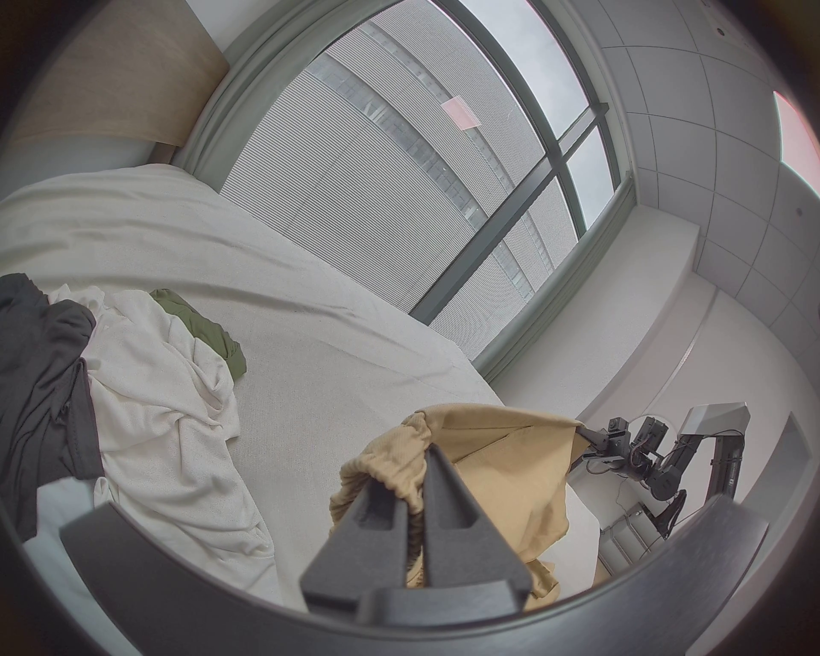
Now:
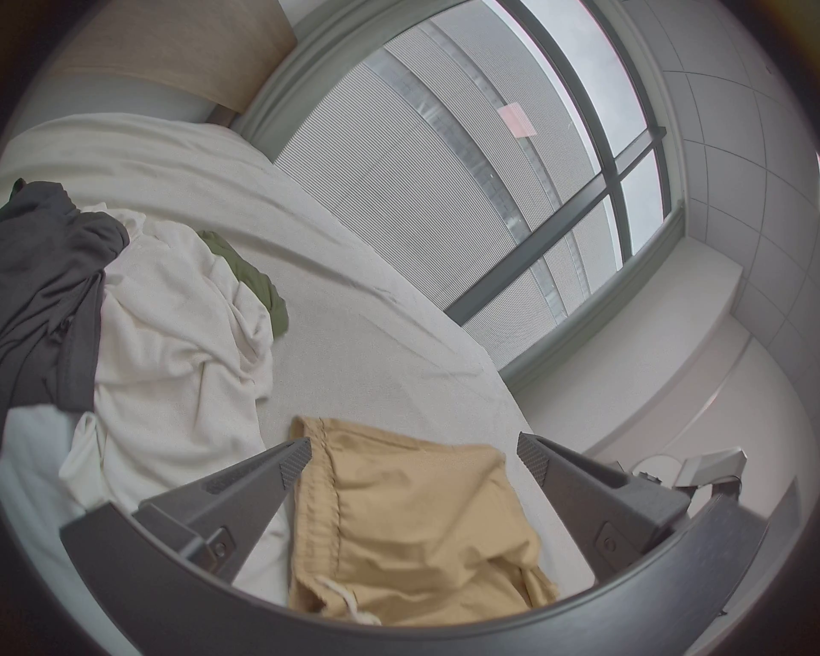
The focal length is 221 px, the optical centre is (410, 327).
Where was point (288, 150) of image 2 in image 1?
[234, 174]
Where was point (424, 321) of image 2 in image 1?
[385, 330]
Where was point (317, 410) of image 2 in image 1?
[283, 438]
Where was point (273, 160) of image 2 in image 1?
[219, 189]
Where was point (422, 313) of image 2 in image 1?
[383, 322]
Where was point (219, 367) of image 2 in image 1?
[190, 420]
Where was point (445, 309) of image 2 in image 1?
[411, 309]
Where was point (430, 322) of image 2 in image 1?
[392, 329]
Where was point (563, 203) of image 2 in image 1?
[515, 187]
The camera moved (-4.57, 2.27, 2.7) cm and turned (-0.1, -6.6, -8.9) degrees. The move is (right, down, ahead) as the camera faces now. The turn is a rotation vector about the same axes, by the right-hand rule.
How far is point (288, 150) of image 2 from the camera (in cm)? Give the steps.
Same point in image 1: (234, 174)
Lens distortion: too large to triangulate
Estimated depth ≈ 77.8 cm
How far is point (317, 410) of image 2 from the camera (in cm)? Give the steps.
Same point in image 1: (283, 438)
Lens distortion: too large to triangulate
Estimated depth ≈ 21.8 cm
